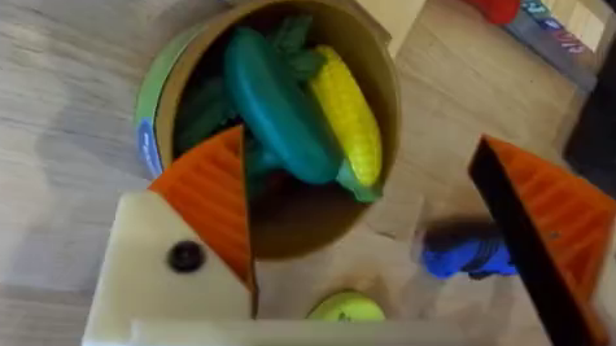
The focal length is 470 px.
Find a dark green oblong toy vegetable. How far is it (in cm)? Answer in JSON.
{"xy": [283, 115], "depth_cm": 23.5}
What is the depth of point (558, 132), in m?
0.527
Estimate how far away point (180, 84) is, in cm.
20.4
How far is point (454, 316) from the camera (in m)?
0.471
